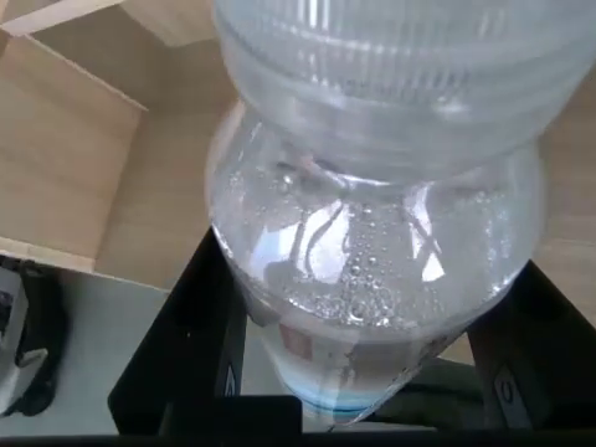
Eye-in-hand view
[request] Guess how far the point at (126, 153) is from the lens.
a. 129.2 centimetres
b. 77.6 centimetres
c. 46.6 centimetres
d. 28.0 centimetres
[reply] b. 77.6 centimetres
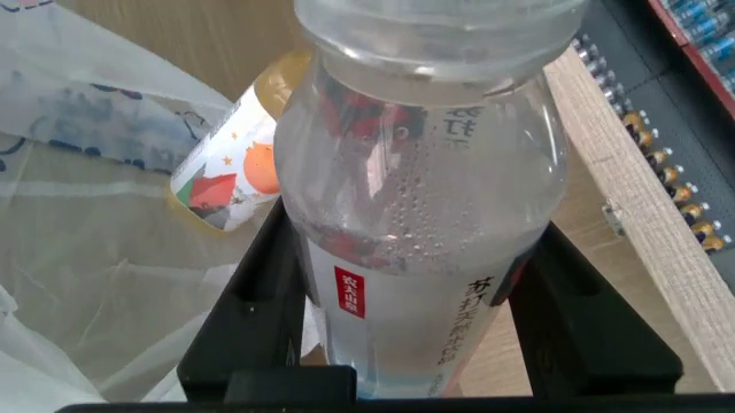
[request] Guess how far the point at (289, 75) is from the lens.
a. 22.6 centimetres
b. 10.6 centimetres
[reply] a. 22.6 centimetres
